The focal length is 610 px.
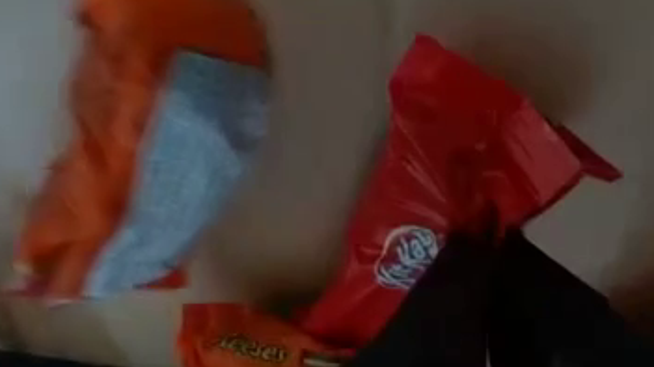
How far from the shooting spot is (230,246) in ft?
0.471

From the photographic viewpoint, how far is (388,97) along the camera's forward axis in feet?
0.343

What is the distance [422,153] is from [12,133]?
90mm

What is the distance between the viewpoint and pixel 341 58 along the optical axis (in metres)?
0.102

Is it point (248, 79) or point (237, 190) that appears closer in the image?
point (248, 79)

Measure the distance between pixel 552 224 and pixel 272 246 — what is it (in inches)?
2.42

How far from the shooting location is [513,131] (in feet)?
0.290

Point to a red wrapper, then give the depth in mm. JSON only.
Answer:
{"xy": [435, 192], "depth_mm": 98}

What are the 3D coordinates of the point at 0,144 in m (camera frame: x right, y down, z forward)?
(-0.069, -0.009, 0.140)

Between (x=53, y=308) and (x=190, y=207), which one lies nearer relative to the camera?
(x=190, y=207)

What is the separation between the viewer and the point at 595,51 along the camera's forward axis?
8.8 centimetres

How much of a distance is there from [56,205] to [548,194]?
0.290 feet

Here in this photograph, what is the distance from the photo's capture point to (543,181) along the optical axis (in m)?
0.087

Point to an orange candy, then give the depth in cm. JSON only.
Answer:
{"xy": [151, 148], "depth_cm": 10.5}

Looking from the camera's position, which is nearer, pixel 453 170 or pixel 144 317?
pixel 453 170

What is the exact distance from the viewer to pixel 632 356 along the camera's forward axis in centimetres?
5.9

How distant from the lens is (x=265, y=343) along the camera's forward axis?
0.439 ft

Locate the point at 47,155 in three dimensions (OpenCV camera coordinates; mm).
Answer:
(-59, -6, 138)
